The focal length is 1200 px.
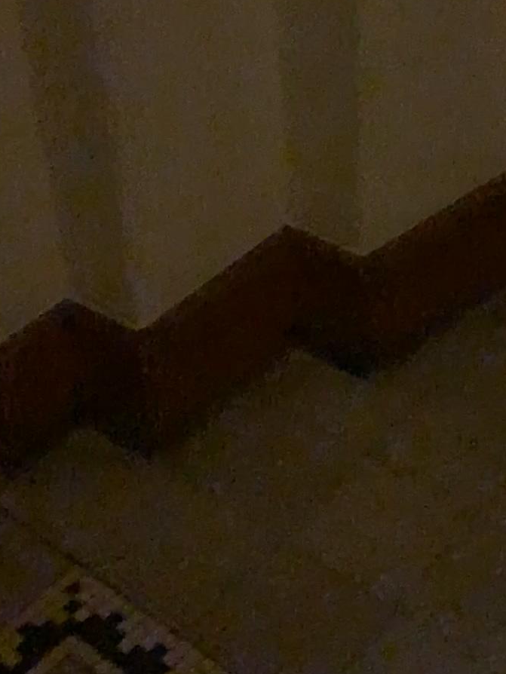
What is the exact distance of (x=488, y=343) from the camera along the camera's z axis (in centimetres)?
205

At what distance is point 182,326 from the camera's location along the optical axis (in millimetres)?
1860

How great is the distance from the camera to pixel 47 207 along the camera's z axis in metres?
1.72

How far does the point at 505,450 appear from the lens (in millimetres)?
1858

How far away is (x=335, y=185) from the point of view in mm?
1840

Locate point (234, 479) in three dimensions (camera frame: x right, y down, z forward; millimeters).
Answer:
(-27, 211, 1850)

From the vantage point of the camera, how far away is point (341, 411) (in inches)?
76.6

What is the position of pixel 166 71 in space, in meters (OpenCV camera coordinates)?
(-0.12, -0.36, 1.61)

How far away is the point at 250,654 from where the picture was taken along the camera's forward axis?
1.61 meters

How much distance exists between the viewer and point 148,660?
1.62 metres

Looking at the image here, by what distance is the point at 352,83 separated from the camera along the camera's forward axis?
1.72 meters
